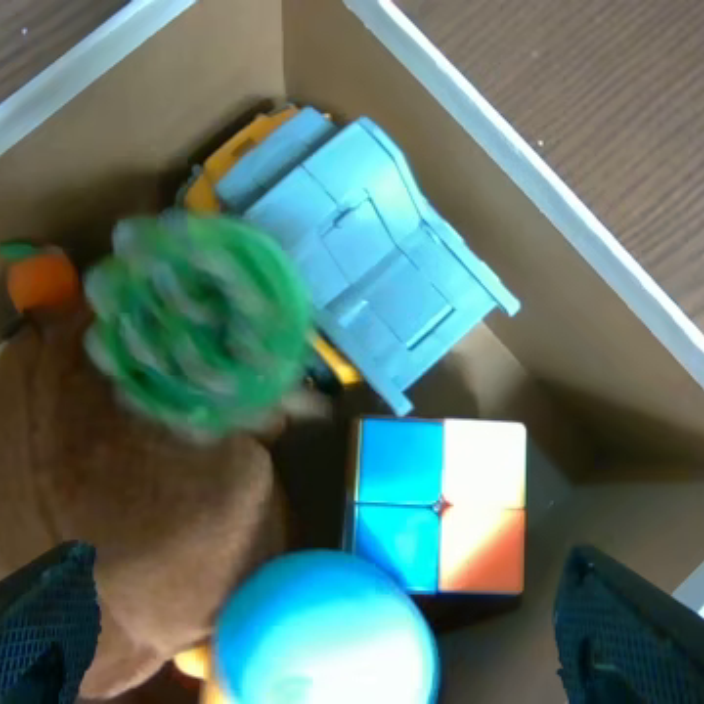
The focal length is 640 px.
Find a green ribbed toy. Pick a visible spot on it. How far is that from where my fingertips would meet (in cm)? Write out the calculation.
Where the fingertips would meet: at (311, 578), depth ≈ 9.5 cm
Green ribbed toy: at (198, 335), depth ≈ 14.4 cm
Ahead = object depth − fingertip depth = 14.4 − 9.5 = 4.9 cm
Right of the fingertips ≈ -2.6 cm
Down from the fingertips ≈ -3.8 cm
Straight-line distance = √(ahead² + right² + down²) = √(4.9² + (-2.6)² + (-3.8)²) = 6.7 cm
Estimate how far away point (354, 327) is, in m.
0.169
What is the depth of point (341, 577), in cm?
15.3
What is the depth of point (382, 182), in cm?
16.0
